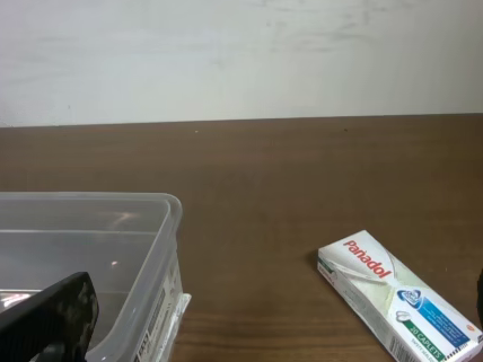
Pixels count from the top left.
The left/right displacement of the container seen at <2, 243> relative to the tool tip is 8.6 in to the left.
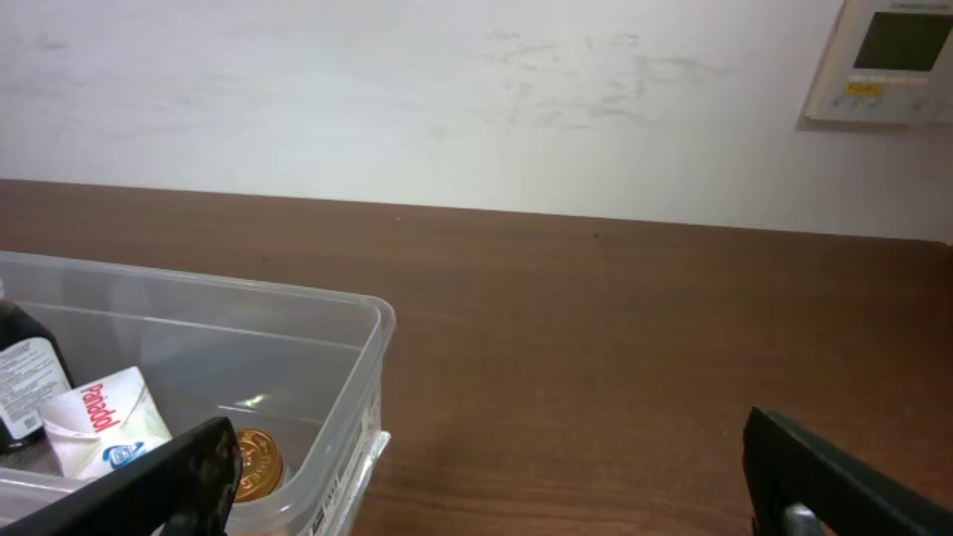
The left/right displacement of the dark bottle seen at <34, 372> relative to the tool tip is 9.9 in to the left.
